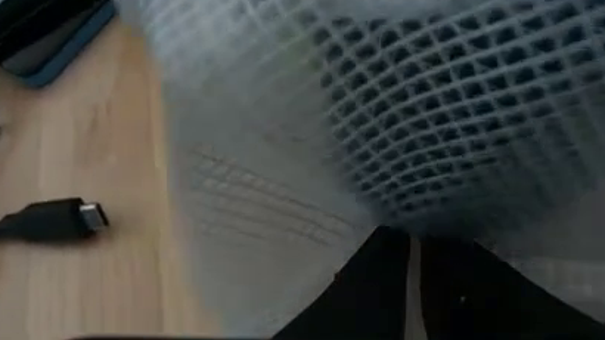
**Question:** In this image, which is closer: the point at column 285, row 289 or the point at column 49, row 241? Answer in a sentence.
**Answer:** Of the point at column 285, row 289 and the point at column 49, row 241, the shallower in depth is the point at column 285, row 289.

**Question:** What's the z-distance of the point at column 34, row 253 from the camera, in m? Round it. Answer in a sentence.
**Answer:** As far as I can tell, the point at column 34, row 253 is 0.16 meters from the camera.

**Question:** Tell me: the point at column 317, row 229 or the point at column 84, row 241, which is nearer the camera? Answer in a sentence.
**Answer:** The nearer to the camera, of the point at column 317, row 229 and the point at column 84, row 241, is the point at column 317, row 229.

